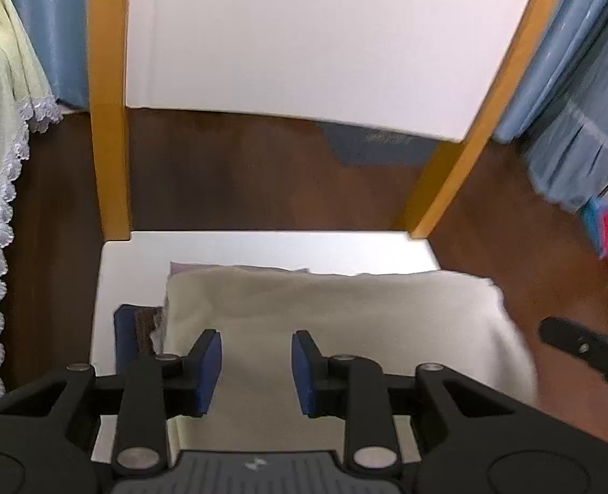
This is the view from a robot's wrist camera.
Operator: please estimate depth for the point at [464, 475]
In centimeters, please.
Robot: 5.5 cm
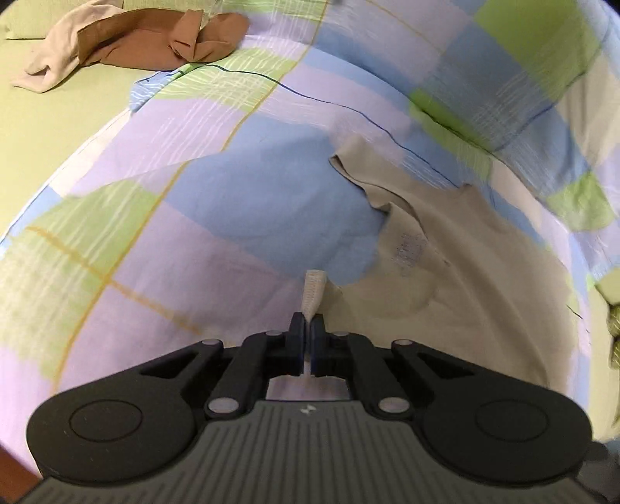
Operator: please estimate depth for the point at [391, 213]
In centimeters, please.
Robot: 22.9 cm
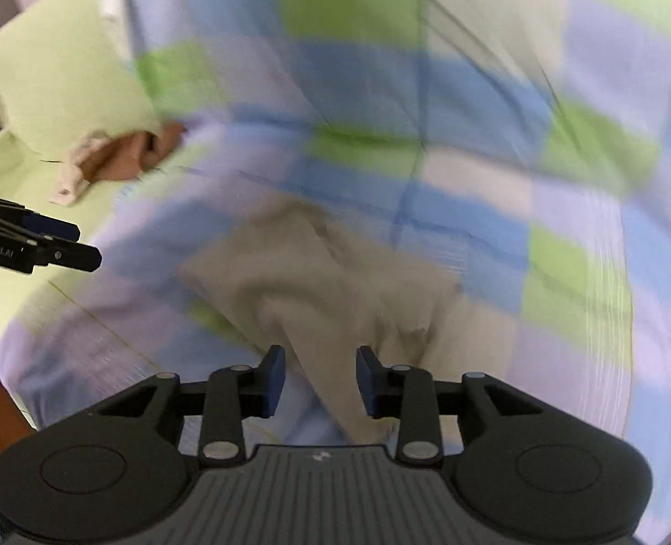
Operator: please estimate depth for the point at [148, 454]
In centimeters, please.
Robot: 5.0 cm
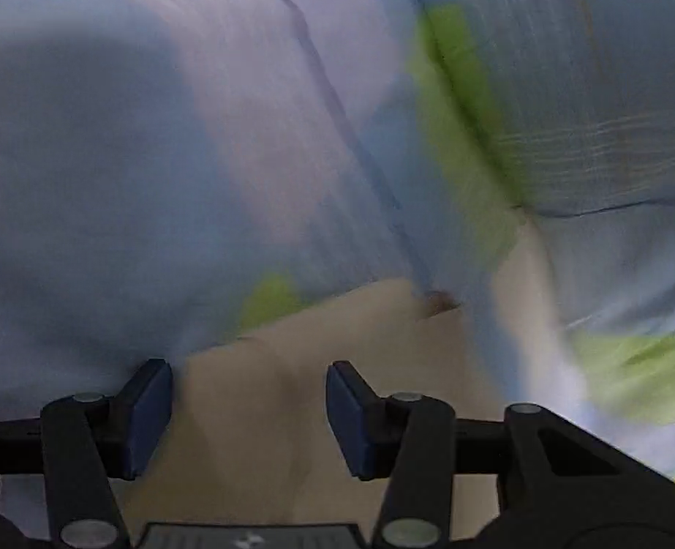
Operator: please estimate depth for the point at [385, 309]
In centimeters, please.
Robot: 19.9 cm
